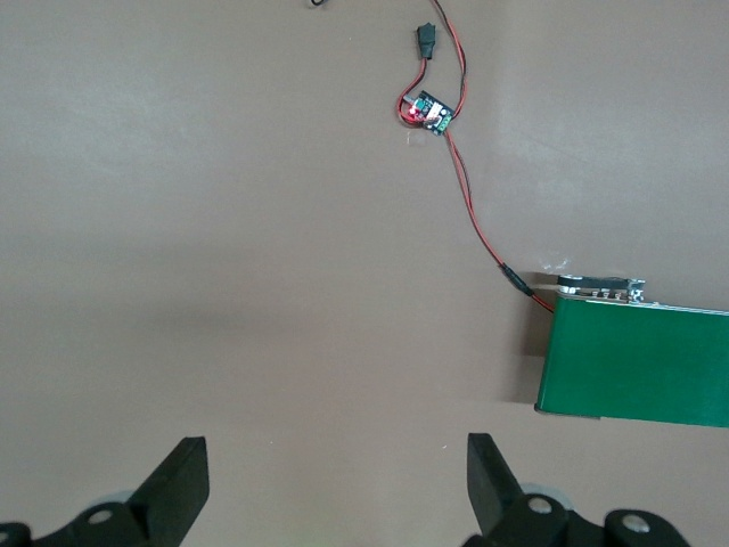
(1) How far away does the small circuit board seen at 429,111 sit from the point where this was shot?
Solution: 54.5 centimeters
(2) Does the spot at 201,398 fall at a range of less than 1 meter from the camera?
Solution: Yes
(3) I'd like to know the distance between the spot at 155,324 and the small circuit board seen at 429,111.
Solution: 46.0 centimeters
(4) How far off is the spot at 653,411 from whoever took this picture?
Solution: 55.5 centimeters
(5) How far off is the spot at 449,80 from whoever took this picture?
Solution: 54.7 centimeters
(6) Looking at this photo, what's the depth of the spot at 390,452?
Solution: 64.4 centimeters
